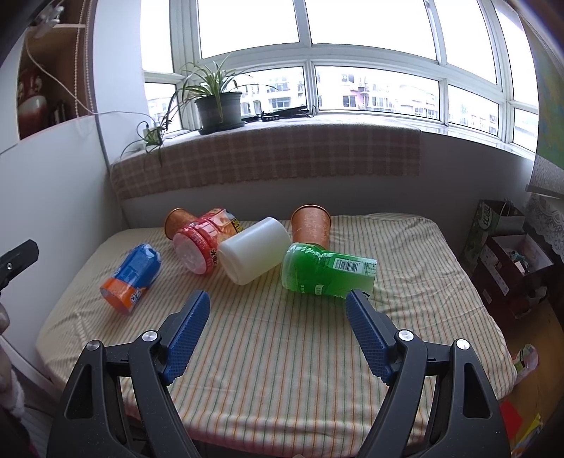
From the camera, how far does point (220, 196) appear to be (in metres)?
0.565

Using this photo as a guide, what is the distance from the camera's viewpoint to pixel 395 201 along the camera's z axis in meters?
0.519

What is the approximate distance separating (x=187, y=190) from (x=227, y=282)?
0.355 metres

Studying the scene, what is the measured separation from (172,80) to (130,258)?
1.104m

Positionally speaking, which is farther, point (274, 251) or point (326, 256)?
point (274, 251)

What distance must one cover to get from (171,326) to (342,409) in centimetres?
18.3

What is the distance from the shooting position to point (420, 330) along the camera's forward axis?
0.669 feet

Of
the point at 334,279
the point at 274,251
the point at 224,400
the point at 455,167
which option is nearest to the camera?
the point at 224,400

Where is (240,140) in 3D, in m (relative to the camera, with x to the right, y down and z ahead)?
(-0.091, -0.226, 0.482)

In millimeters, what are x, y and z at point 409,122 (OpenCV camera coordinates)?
(764, -652, 974)

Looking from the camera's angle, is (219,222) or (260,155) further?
(260,155)

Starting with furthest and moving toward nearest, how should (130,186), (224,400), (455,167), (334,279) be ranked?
(130,186)
(455,167)
(334,279)
(224,400)

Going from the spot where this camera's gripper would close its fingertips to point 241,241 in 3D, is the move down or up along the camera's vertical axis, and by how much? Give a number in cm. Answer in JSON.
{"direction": "up", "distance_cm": 2.7}

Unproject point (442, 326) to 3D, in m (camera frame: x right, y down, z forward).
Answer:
(0.209, 0.117, 0.198)

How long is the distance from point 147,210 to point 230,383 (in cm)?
60.9

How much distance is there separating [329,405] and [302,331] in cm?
9.9

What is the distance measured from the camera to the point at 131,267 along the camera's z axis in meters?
0.289

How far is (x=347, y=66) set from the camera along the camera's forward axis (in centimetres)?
90.0

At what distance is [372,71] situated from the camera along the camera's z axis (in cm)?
90.2

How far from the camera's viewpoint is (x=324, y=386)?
0.581 ft

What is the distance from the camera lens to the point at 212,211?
1.189 ft

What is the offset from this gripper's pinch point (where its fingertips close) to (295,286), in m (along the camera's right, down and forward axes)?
(0.021, 0.029, 0.135)

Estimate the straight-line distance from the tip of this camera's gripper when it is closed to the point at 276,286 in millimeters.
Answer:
182

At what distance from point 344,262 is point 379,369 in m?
0.192

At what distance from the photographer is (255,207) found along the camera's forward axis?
571mm

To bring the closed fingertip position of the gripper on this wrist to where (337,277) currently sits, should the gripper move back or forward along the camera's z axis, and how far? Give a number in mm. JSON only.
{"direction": "forward", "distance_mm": 115}
